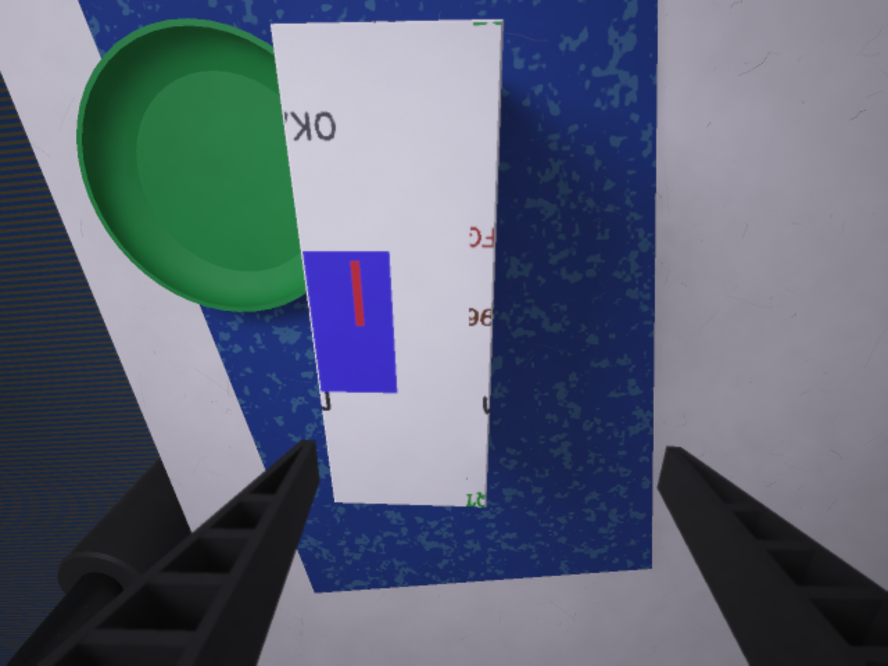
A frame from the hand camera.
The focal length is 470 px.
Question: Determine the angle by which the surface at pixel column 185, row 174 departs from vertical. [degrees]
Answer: 90

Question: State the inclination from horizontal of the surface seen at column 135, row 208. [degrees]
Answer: 29

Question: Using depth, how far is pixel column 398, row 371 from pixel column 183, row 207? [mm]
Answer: 223

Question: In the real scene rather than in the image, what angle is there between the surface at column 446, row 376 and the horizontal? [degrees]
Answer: 0

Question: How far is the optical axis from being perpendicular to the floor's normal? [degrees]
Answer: 66

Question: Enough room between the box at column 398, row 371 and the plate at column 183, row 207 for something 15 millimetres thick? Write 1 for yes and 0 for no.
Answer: 0

